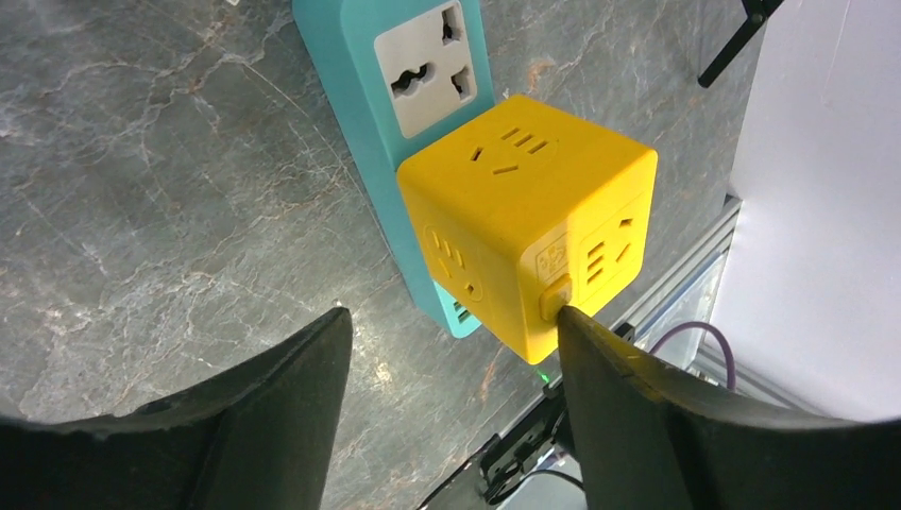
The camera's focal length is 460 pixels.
Do we move right or left to line up with the teal power strip at [342, 26]?

left

How far to go forward till I'm level with the yellow socket cube at [527, 190]? Give it in m.

0.015 metres

how far left or right do the fingers have to go to be in line with the yellow socket cube at [527, 190]
Give it in m.

0.022 metres right

What's the remaining forward stroke to the teal power strip at [342, 26]? Give it in m.

0.045 metres

